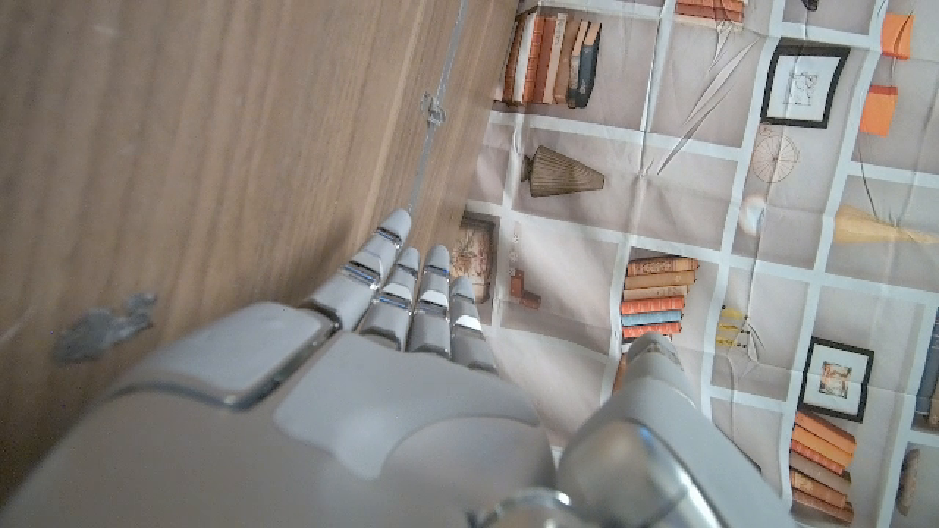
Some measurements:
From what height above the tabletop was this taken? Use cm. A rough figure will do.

10 centimeters

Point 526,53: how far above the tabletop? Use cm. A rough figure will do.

3 centimeters

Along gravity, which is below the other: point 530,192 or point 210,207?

Point 210,207

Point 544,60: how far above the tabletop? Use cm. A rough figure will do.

7 centimeters

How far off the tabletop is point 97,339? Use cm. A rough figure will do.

0 centimeters

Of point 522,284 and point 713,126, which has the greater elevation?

Point 713,126

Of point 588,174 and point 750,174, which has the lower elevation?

Point 588,174

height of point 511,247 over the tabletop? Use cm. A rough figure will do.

10 centimeters

